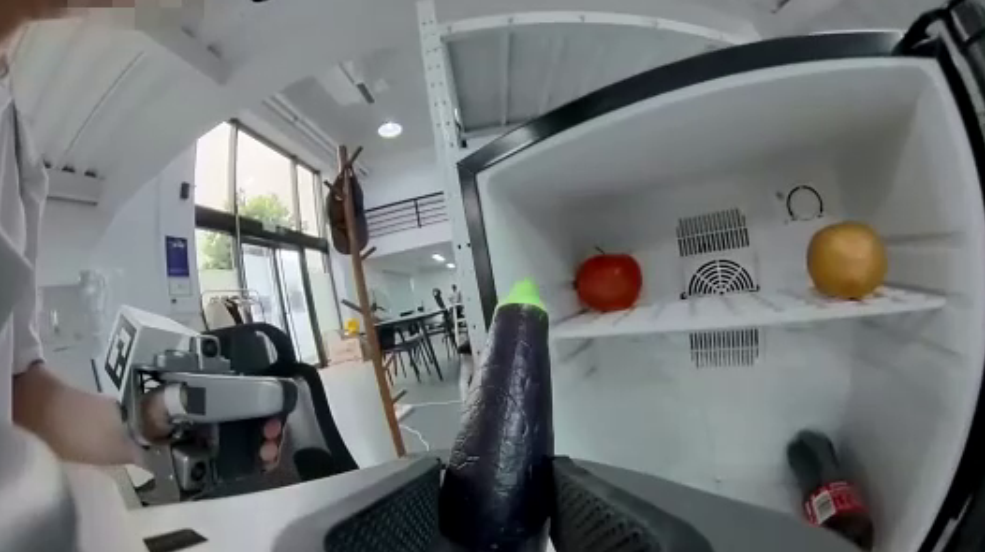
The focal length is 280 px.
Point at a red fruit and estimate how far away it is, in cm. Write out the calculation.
Position in the image: (607, 279)
Edges: (573, 282), (641, 282)
Apparent size = 641 - 573 = 68 px
True size: about 8.2 cm
Distance = focal length * true size / apparent size = 280 * 8.2 / 68 = 33.8 cm
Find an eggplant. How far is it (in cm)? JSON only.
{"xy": [504, 420], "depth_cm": 10.7}
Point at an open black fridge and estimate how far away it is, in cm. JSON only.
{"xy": [740, 399], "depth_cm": 29.3}
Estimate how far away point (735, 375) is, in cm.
29.6
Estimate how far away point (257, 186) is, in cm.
343.2
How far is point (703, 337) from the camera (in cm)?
31.9
